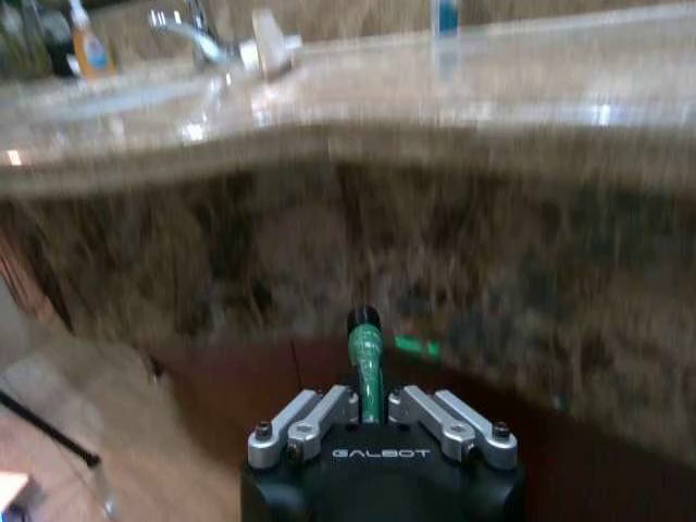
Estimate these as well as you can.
(1) Depth reading at the spot at pixel column 338, row 225? Answer in centimeters.
Solution: ~36.0 cm
(2) Find the depth of the spot at pixel column 401, row 158. Answer in centimeters.
Solution: ~27.3 cm
(3) how far away is the spot at pixel column 449, row 189 from the camera in this shot
Answer in centimeters.
Solution: ~30.2 cm
(4) Give me the depth of the spot at pixel column 415, row 340. Answer in centimeters.
Solution: ~37.4 cm
(5) Of the spot at pixel column 440, row 241 and the spot at pixel column 232, row 90, which is a longer way from the camera?
Solution: the spot at pixel column 232, row 90
(6) Distance between the spot at pixel column 401, row 158 and the spot at pixel column 440, row 241 please
Answer in centimeters.
Solution: ~7.6 cm
(7) Distance of the spot at pixel column 449, row 189 relative to the spot at pixel column 415, row 340? Answer in centimeters.
Solution: ~13.0 cm
